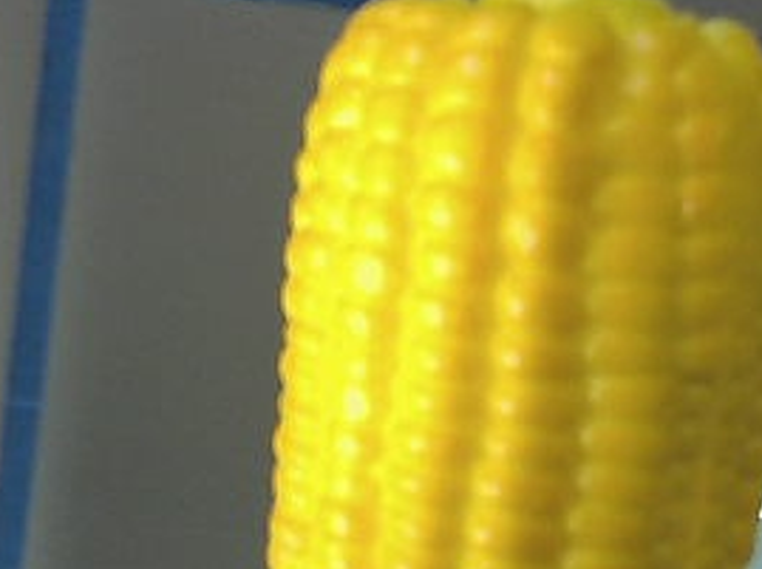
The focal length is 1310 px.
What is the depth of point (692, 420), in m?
0.116
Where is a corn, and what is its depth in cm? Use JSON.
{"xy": [545, 261], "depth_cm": 11.0}
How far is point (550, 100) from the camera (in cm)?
11.0
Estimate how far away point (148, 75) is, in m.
0.339
